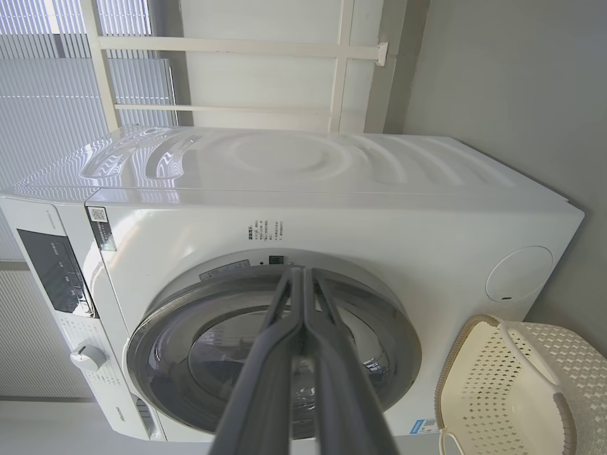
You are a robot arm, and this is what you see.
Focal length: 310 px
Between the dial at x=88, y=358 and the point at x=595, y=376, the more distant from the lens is the dial at x=88, y=358.
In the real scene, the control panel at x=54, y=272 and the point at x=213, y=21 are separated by 93 cm, point to point.
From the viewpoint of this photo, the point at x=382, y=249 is 42 cm away.
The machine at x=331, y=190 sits 43 cm from the camera.
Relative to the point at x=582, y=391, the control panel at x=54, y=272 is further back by 8 cm.
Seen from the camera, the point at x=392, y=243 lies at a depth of 42 cm.
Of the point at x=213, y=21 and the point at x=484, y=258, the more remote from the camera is the point at x=213, y=21.
